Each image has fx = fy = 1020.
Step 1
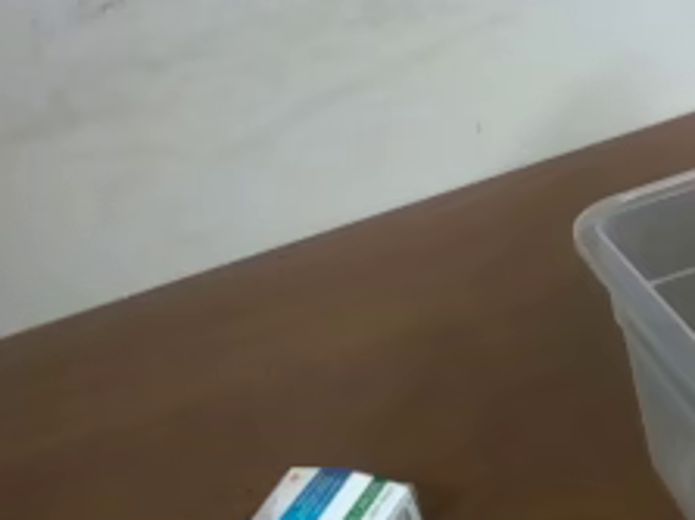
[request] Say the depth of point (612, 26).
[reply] 23.9 inches
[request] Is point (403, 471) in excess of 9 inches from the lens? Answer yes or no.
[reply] yes
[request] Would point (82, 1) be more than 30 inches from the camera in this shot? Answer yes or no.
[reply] no
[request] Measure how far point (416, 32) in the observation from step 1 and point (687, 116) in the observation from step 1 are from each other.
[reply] 7.0 inches
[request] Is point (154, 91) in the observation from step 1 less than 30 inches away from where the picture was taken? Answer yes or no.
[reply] yes
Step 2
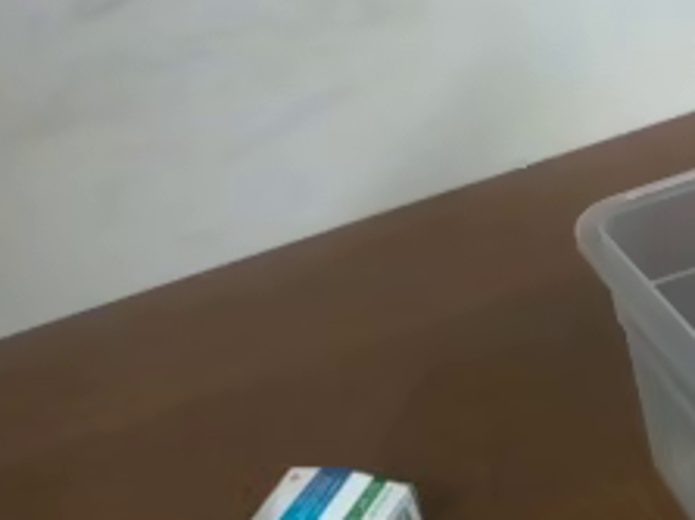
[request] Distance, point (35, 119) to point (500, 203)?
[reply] 10.6 inches
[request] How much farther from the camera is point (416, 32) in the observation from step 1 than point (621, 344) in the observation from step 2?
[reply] 6.2 inches
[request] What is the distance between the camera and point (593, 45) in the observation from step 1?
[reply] 24.0 inches
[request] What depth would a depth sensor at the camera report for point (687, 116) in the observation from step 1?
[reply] 24.8 inches
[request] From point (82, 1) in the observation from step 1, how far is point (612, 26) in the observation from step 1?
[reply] 12.0 inches
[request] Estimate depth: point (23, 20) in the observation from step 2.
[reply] 21.8 inches
